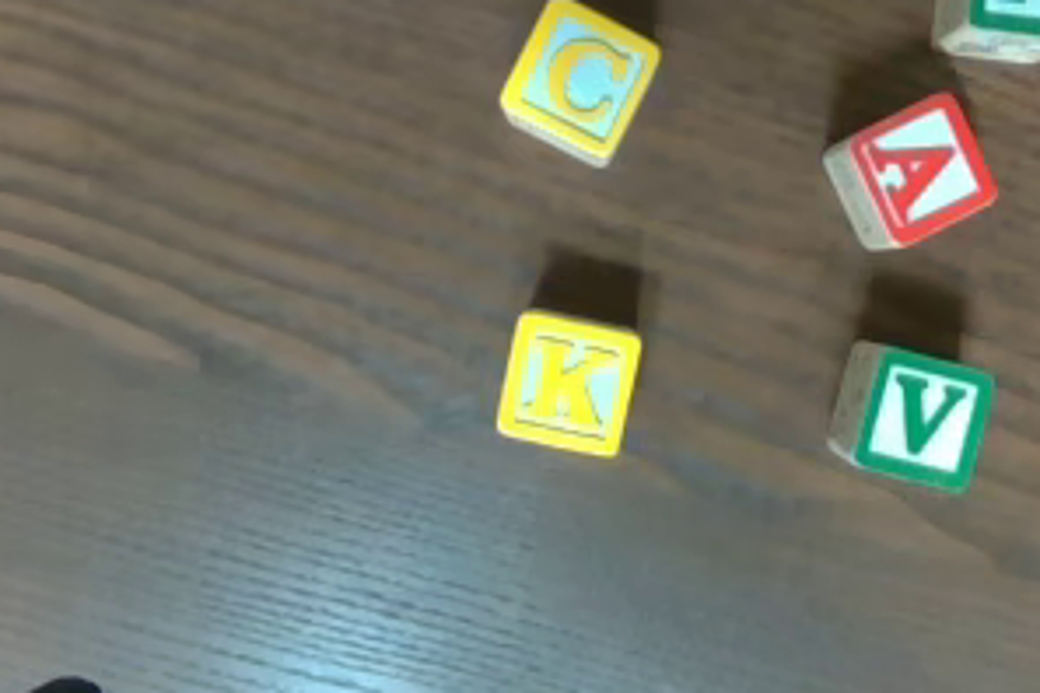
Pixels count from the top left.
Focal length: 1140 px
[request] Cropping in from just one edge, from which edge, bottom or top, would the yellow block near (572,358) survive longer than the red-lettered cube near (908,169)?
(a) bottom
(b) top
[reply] b
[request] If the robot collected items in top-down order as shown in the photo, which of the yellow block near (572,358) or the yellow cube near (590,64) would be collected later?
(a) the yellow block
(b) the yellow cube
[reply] a
